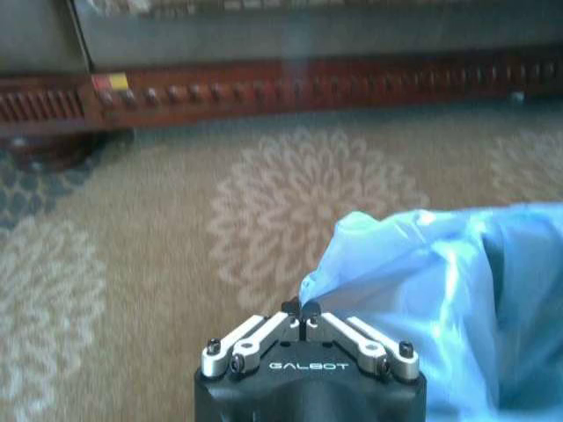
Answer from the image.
### How far into the scene is the point at (x=325, y=78), counting from the camera (mm)?
It's about 583 millimeters away.

### How far into the scene is the point at (x=125, y=241), counting from the camera (mm)?
It's about 503 millimeters away.

### How far into the scene is the point at (x=137, y=401), counting from the camera (mm)?
It's about 364 millimeters away.

### How far into the scene is the point at (x=124, y=166), counting from the camera (mm)?
It's about 612 millimeters away.

### How far into the scene is the point at (x=317, y=127), counting from the camera (mm)?
It's about 725 millimeters away.

### How far into the scene is the point at (x=490, y=200), counting from the camera (mm)?
It's about 613 millimeters away.

### does the point at (x=130, y=191) sit further than 1000 millimeters away from the lens
no

### Length of the straight line joining the point at (x=124, y=166) and the point at (x=130, y=191) (mm)?
Approximately 67 millimeters.

